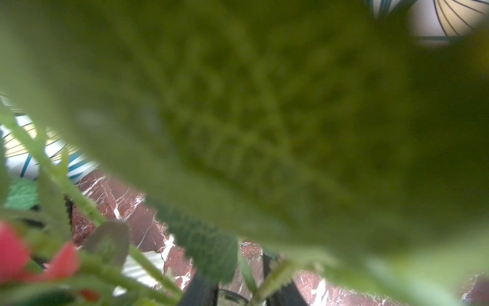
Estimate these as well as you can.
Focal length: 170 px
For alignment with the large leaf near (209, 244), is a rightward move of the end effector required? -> No
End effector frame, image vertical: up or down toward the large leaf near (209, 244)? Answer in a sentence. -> Move the hand up.
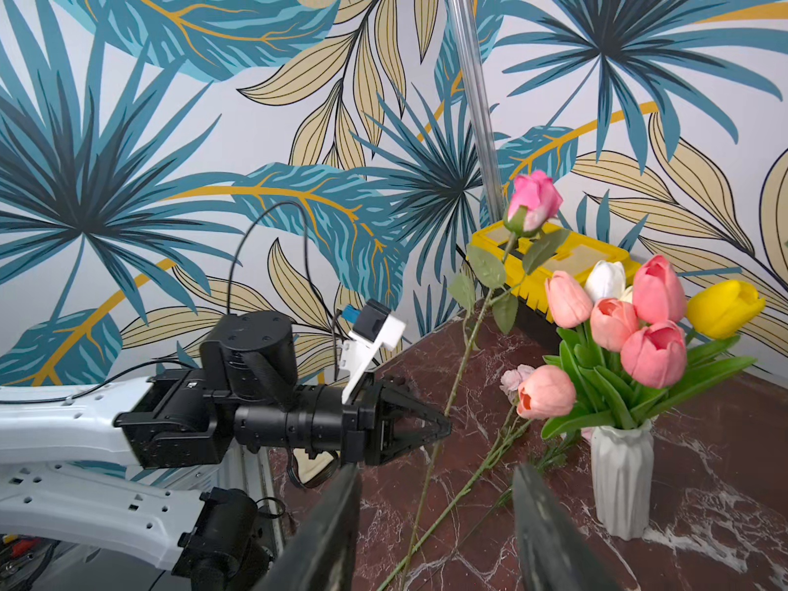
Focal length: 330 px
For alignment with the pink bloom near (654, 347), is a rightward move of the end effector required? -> Yes
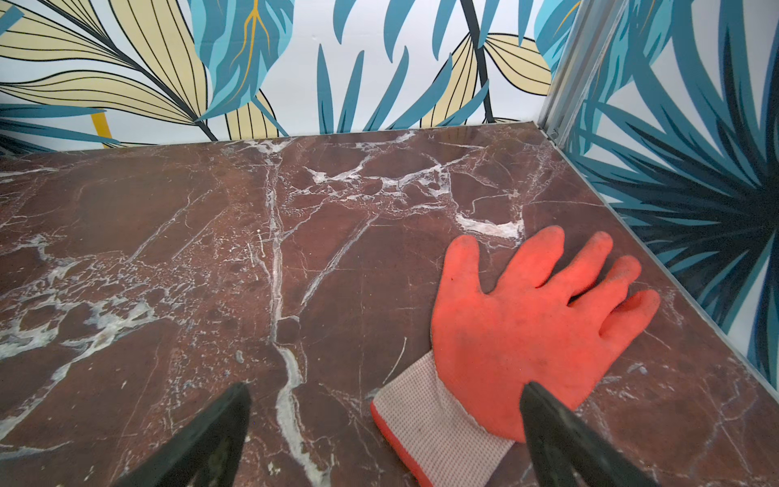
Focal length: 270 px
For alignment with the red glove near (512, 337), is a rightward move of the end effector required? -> Yes
